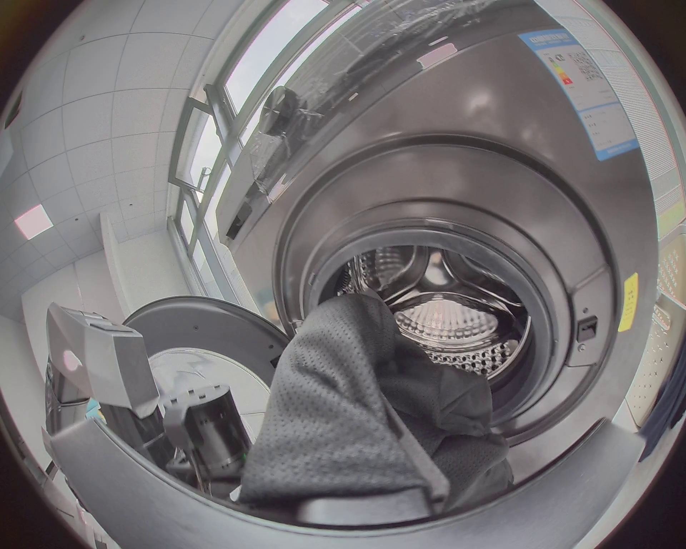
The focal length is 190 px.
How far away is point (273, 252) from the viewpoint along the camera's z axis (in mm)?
264

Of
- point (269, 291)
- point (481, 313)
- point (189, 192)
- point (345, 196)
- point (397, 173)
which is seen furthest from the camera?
point (189, 192)

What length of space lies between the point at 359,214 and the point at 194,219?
2913mm

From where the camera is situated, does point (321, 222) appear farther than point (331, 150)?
Yes

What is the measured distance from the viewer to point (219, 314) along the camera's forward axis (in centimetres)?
26.0

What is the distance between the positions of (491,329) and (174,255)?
4055 mm

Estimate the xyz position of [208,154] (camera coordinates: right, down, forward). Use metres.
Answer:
(-1.427, -1.268, 1.485)

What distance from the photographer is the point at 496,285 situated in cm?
35.7

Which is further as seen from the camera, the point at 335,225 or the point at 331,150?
the point at 335,225

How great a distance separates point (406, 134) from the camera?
0.118 metres

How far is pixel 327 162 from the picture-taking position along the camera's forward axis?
0.530 ft

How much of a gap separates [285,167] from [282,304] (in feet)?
0.709

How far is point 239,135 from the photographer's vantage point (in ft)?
4.033

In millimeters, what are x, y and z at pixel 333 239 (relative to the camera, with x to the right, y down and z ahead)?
(-11, -38, 205)

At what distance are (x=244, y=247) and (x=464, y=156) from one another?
1.101 ft

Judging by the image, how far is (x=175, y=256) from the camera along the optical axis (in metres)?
2.597

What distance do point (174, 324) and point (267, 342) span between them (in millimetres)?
162

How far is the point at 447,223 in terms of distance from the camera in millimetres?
131

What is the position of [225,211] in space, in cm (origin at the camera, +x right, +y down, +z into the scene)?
(-21.5, -11.5, 29.6)

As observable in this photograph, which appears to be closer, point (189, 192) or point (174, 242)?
point (189, 192)

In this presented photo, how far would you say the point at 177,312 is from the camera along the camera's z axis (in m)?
0.237

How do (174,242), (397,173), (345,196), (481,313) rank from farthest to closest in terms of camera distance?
1. (174,242)
2. (481,313)
3. (345,196)
4. (397,173)

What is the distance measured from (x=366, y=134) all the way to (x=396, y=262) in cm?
37.7
